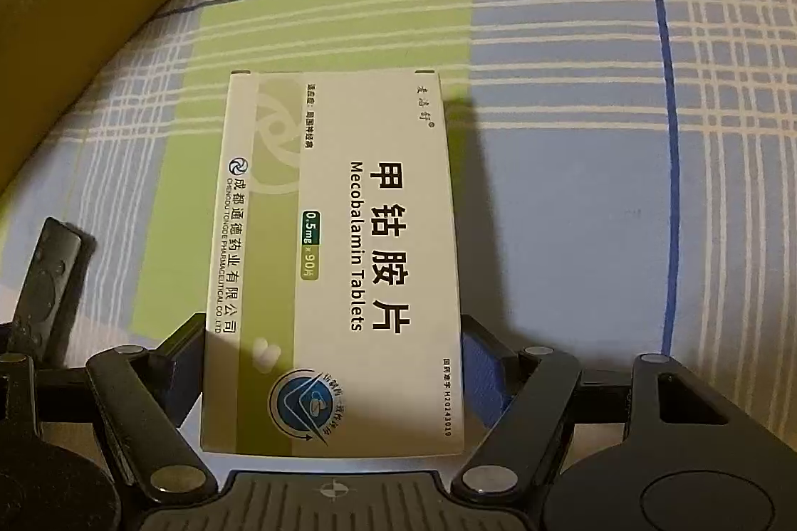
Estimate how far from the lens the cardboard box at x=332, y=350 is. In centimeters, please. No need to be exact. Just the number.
13

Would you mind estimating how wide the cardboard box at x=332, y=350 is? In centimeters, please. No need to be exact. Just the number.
6

